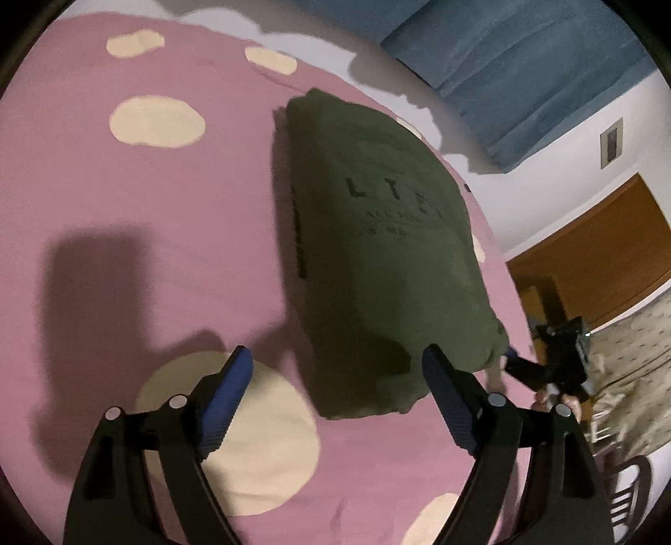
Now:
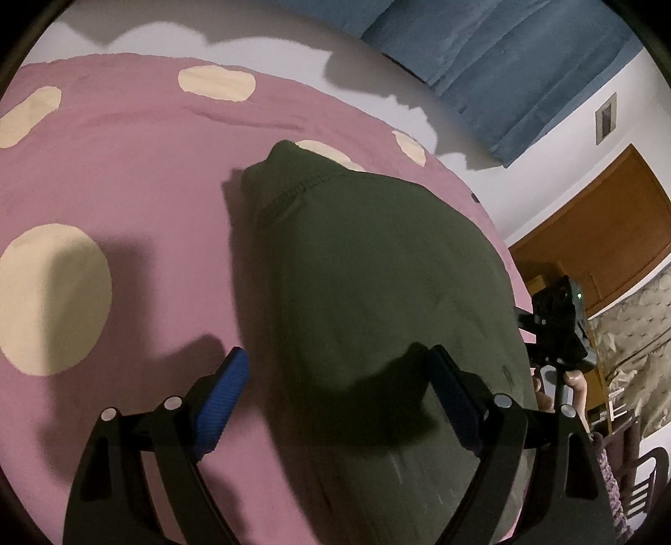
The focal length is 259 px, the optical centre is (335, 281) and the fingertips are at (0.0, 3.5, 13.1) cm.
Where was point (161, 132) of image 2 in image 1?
[236, 77]
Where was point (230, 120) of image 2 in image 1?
[280, 82]
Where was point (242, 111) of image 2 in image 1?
[288, 79]
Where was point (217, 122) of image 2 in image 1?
[272, 82]
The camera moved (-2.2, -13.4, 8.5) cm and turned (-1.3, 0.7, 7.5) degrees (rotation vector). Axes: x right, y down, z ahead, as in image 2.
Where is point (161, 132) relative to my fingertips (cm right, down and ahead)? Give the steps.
Match in image 1: (236, 77)
Lens distortion: too large to triangulate
Depth: about 15.9 cm
Right of the camera: about -15.2 cm
Down from the camera: about -13.0 cm
From the fingertips = (right, down, depth) - fingertips = (-15.2, -13.0, 15.9) - (0.0, 3.5, 13.1) = (-15.2, -16.5, 2.8) cm
Would the fingertips close on that exact spot? no
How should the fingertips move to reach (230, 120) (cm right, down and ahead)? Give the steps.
Match in image 1: (280, 82)
Lens distortion: too large to triangulate
Depth: about 21.2 cm
Right of the camera: about -10.9 cm
Down from the camera: about -16.5 cm
From the fingertips = (right, down, depth) - fingertips = (-10.9, -16.5, 21.2) - (0.0, 3.5, 13.1) = (-10.9, -20.0, 8.1) cm
Would the fingertips close on that exact spot? no
